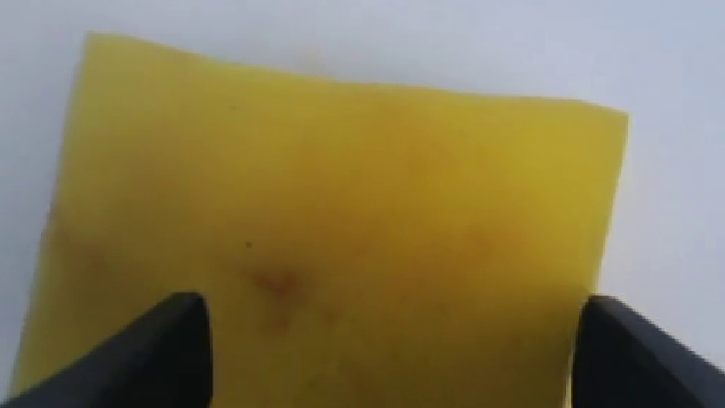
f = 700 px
<question>The yellow sponge at column 342, row 199 closer than 3 inches to the fingertips?</question>
<answer>yes</answer>
